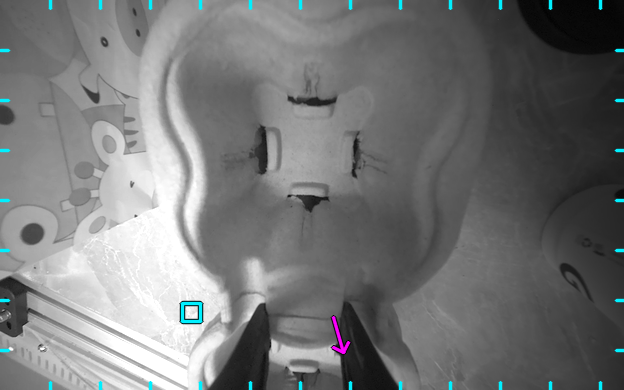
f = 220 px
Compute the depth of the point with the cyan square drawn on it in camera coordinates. 209 mm
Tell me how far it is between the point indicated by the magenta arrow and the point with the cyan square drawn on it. 185 mm
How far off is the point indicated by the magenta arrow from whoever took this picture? 80 mm
